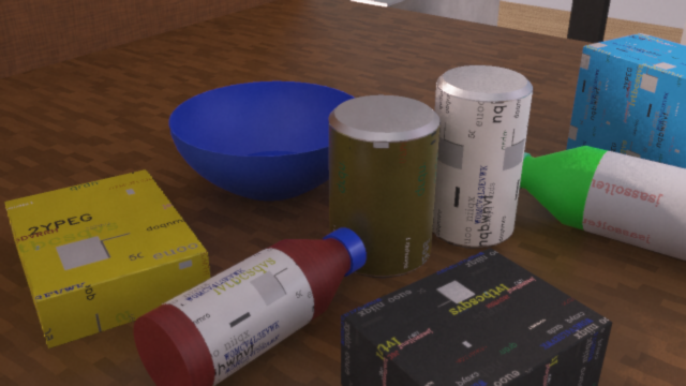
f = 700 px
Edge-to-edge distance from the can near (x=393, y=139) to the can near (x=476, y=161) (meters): 0.01 m
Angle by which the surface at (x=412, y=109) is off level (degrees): 0 deg
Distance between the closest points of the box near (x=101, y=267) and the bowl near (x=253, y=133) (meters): 0.03 m
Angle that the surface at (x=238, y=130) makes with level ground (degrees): 49 deg
